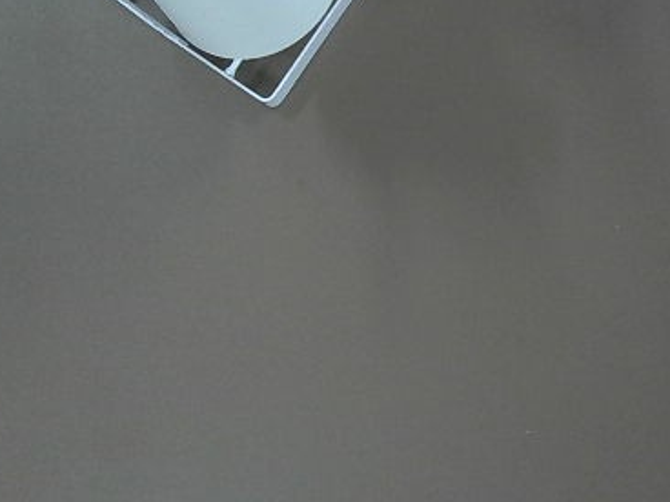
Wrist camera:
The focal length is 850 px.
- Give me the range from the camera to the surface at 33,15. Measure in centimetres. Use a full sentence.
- Measured from the camera, the surface at 33,15 is 44.4 centimetres away.
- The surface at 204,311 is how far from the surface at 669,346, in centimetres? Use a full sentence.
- The distance of the surface at 669,346 from the surface at 204,311 is about 22.2 centimetres.
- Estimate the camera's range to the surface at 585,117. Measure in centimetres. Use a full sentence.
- The surface at 585,117 lies at roughly 39.3 centimetres from the camera.
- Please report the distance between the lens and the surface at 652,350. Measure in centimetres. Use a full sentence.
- The surface at 652,350 is at a depth of 38.5 centimetres.
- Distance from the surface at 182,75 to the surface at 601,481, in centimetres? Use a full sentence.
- The vector from the surface at 601,481 to the surface at 182,75 has a length of 28.1 centimetres.
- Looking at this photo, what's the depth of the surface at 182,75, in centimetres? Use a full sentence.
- The distance from the camera to the surface at 182,75 comes out to 42.9 centimetres.
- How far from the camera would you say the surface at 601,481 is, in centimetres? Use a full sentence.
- The z-distance from the camera to the surface at 601,481 is 38.8 centimetres.
